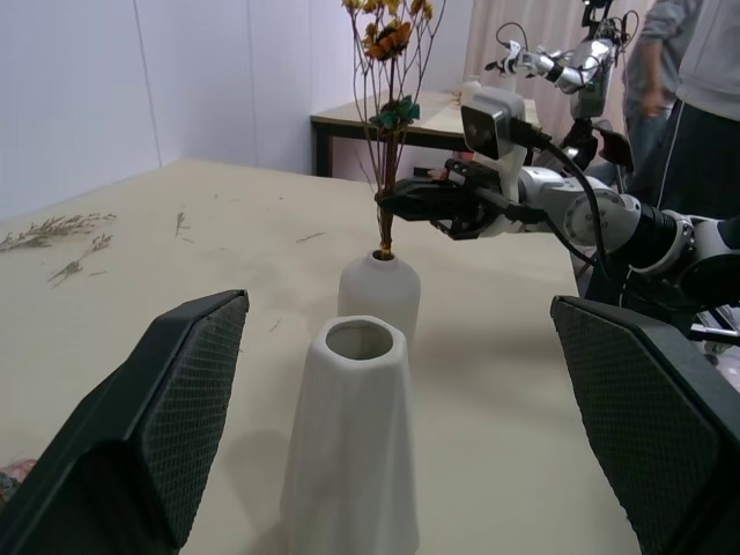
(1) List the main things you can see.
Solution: Two white vases, dried flowers, robot arms, tables, people
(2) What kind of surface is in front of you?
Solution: A pale cream tabletop
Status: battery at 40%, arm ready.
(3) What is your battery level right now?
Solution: 40%
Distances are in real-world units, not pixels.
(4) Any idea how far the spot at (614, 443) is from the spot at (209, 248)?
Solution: About 60.2 centimetres.
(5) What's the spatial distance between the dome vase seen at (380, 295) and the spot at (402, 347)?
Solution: About 16.4 centimetres.
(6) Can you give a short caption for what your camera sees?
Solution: Robot arm arranging dried flowers
